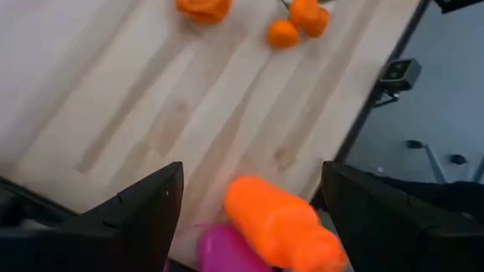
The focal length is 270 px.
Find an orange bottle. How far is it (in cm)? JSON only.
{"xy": [275, 218], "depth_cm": 26.7}
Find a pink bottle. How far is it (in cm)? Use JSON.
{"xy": [226, 255], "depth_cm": 30.4}
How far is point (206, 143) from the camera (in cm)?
37.9
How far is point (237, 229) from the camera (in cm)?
36.6
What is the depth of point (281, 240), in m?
0.251
